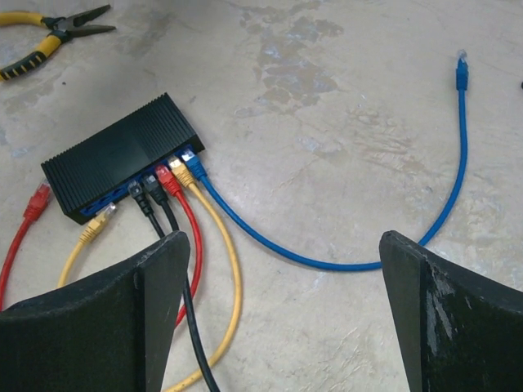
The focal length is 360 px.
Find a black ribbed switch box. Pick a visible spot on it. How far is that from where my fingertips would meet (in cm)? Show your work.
Where the fingertips would meet: at (283, 263), depth ≈ 14.8 cm
Black ribbed switch box: at (90, 171), depth ≈ 33.1 cm
Forward = object depth - fingertip depth = 33.1 - 14.8 = 18.3 cm
Right of the fingertips ≈ -18.4 cm
Down from the fingertips ≈ -5.3 cm
Straight-line distance = sqrt(forward^2 + right^2 + down^2) = sqrt(18.3^2 + (-18.4)^2 + (-5.3)^2) = 26.5 cm
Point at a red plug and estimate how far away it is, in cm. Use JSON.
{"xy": [165, 175], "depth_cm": 33.5}
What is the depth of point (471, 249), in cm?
31.0
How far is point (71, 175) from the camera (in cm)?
33.0
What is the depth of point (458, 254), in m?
0.308
